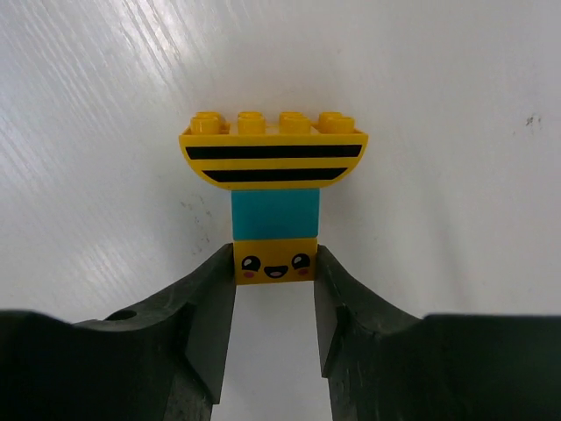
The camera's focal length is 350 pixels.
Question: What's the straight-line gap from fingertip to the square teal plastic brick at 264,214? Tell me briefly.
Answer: The square teal plastic brick at 264,214 is located 30mm from the end effector's fingertips.

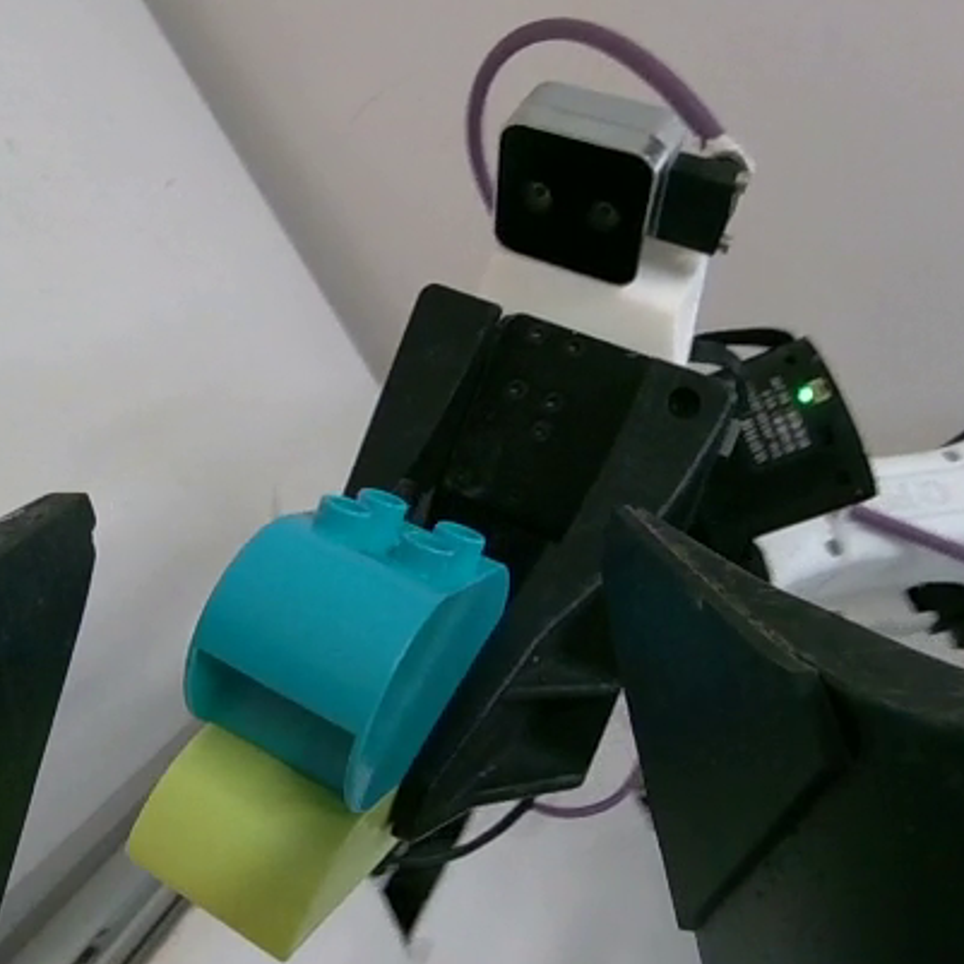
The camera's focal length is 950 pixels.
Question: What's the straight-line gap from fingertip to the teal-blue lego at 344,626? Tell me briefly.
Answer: The teal-blue lego at 344,626 is located 18mm from the end effector's fingertips.

